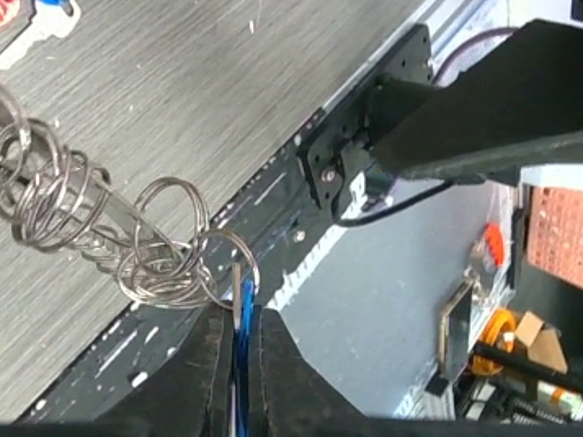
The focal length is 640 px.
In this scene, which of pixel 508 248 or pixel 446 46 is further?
pixel 508 248

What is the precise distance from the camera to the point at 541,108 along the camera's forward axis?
0.572 feet

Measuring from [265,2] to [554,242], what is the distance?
77.0 centimetres

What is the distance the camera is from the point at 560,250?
1.04 meters

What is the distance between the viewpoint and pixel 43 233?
0.14m

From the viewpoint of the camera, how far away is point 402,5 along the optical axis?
1.890 ft

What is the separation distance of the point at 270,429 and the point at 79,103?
299mm

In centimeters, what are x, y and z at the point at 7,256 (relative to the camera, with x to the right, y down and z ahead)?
(-14.9, 2.0, 32.5)

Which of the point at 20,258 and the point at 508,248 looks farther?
the point at 508,248

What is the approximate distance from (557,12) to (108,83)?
0.60m

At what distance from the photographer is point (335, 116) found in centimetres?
52.5

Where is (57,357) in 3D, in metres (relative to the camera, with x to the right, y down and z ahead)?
(-0.139, 0.083, 0.368)

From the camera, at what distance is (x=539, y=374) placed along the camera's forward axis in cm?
359.2

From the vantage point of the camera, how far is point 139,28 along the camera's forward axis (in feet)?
1.17

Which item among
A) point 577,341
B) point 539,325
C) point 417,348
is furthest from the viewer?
point 577,341

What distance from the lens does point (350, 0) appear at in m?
0.51

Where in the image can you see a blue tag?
[240, 400]

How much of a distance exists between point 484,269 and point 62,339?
705 mm
